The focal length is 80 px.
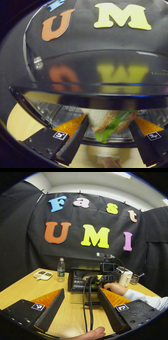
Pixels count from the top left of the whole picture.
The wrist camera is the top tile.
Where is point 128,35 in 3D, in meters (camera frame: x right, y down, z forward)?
(0.235, -0.331, 0.336)

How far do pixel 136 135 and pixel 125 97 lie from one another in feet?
0.243

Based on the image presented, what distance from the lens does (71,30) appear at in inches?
16.53

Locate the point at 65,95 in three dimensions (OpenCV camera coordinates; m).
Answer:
(-0.018, 0.012, 0.074)

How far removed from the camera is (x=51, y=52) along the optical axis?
0.520m

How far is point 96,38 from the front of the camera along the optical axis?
0.412 m

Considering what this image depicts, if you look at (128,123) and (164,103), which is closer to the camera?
(164,103)

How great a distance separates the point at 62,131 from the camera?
3.36 inches

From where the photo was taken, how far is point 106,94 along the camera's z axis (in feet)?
0.197

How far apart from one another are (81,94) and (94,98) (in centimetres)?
1.2

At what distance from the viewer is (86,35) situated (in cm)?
42.0

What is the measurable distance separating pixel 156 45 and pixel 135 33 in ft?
0.535

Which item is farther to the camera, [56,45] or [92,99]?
[56,45]

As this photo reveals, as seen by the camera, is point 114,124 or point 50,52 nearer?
point 114,124

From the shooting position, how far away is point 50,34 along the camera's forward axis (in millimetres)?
448

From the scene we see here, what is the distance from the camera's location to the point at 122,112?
9.2cm

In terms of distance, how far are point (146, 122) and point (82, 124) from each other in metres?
0.099
